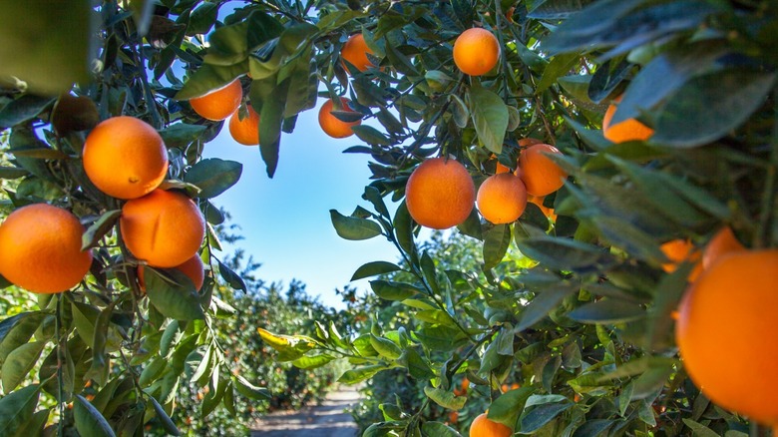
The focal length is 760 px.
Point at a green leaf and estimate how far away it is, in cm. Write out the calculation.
Location: (711, 107)
Edges: (649, 140), (774, 74)
Span in the image = sqrt((774 - 649)^2 + (140 - 74)^2) = 141 px
True span ≈ 8.3 cm
Depth = focal length * true span / span in the image = 760 * 8.3 / 141 = 44.7 cm
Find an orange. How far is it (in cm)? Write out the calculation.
Location: (162, 227)
Edges: (119, 220), (204, 235)
Span in the image = sqrt((204 - 119)^2 + (235 - 220)^2) = 86 px
True span ≈ 8.0 cm
Depth = focal length * true span / span in the image = 760 * 8.0 / 86 = 70.7 cm
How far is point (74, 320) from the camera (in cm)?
81.2
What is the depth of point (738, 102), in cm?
44.1
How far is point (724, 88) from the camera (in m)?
0.448
